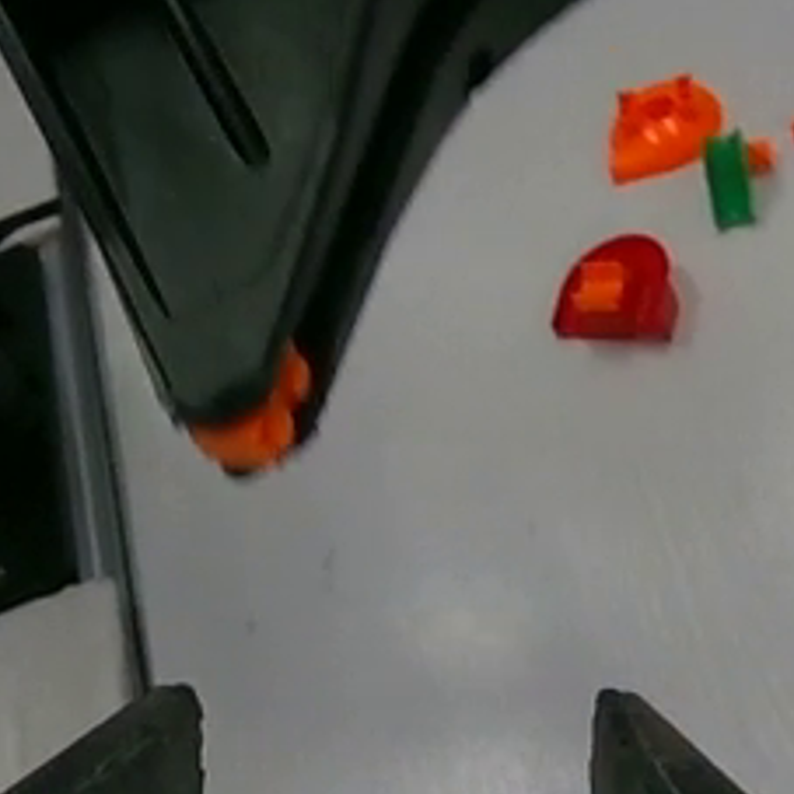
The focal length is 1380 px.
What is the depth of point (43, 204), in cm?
68.9
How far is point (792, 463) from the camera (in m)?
0.484
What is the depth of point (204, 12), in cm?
19.8
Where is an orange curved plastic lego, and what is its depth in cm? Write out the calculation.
Position in the image: (666, 120)
Opposite edges: (609, 142), (723, 111)
Size in the image = √((723 − 609)² + (142 − 111)²) = 118 px
Actual size ≈ 4.8 cm
Depth = focal length × actual size / size in the image = 1380 × 4.8 / 118 = 56.1 cm
